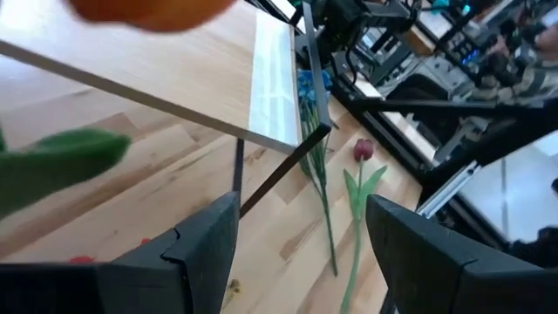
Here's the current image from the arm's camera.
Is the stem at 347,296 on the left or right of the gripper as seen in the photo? Right, judging by the image.
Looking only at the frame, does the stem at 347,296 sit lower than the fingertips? Yes.
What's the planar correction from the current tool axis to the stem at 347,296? It's 2.9in to the right and 9.1in down.
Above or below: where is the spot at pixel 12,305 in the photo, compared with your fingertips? In the photo, the spot at pixel 12,305 is below the fingertips.
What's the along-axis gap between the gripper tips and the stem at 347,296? Still 7.1in.
